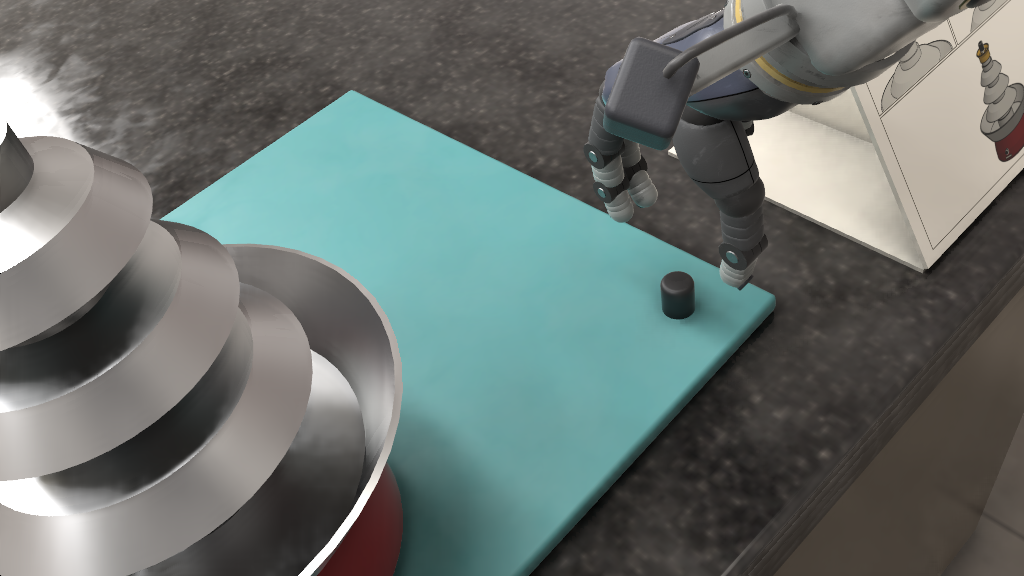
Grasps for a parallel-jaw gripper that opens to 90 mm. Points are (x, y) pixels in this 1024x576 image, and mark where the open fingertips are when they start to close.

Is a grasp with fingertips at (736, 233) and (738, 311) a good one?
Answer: No

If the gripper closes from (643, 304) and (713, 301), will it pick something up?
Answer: Yes

